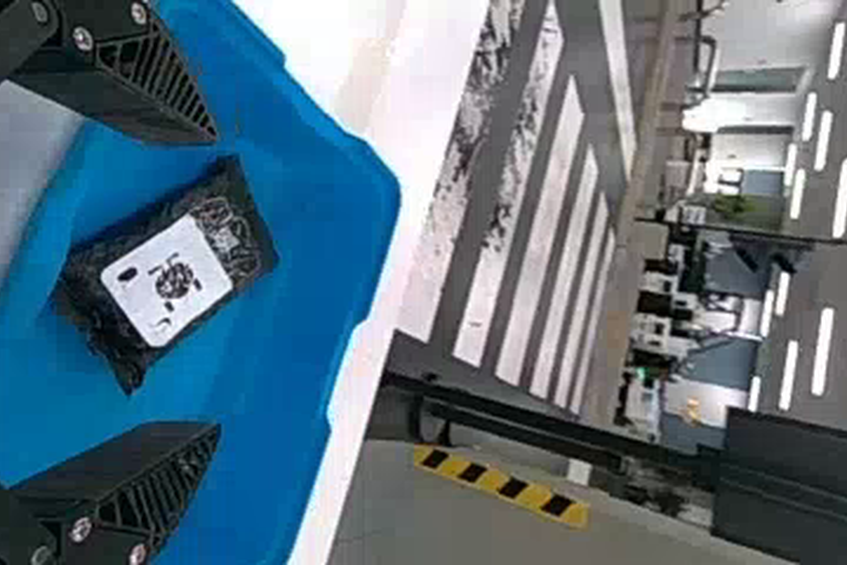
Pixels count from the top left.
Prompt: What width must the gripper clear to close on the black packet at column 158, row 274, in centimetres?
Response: about 7.4 centimetres

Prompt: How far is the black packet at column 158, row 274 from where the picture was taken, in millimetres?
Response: about 294 millimetres

